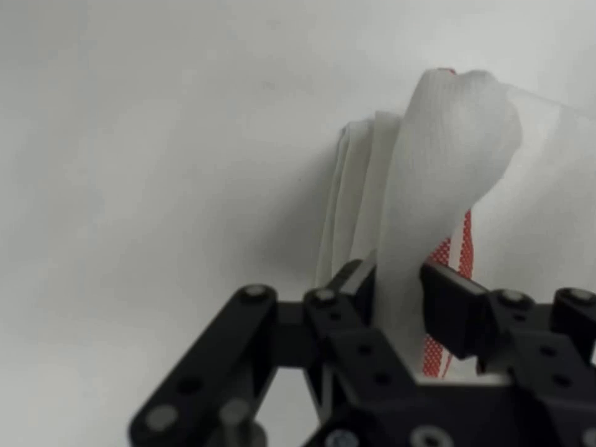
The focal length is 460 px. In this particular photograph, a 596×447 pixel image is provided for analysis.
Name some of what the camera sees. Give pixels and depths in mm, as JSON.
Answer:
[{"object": "towel", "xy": [554, 205], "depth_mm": 261}]

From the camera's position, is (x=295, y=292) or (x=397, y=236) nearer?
(x=397, y=236)

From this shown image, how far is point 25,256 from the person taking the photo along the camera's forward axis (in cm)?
30.4

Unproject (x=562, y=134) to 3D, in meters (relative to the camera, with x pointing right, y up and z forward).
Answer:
(0.149, 0.050, 0.255)

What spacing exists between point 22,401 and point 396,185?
31.0cm

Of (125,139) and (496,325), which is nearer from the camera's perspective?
(496,325)

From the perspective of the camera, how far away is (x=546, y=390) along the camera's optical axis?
0.265ft

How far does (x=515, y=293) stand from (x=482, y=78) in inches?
2.67

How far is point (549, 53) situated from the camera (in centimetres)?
25.0

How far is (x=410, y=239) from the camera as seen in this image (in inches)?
5.84

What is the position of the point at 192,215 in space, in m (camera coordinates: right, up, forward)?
(-0.066, 0.005, 0.286)

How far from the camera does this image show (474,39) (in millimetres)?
254

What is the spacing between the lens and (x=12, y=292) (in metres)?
0.309

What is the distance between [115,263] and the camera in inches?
11.68

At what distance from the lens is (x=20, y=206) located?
30.1 cm

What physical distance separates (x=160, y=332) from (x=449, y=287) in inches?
8.56

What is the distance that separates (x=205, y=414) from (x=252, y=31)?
0.237 m

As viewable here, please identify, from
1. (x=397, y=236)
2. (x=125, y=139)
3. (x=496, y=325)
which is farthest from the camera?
(x=125, y=139)
